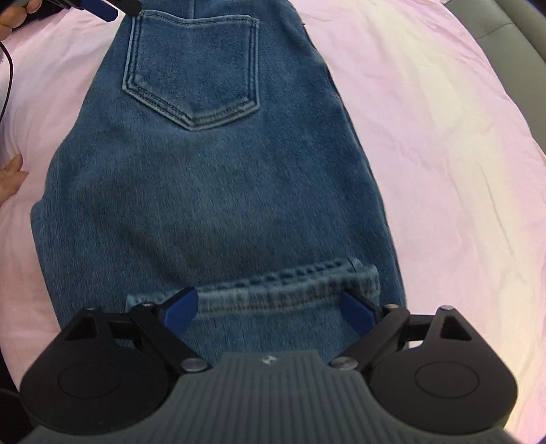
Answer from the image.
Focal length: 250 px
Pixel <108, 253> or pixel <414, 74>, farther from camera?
pixel <414, 74>
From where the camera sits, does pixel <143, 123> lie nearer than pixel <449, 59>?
yes
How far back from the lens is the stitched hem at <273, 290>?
13.7 centimetres
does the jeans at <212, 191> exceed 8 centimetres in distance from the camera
yes
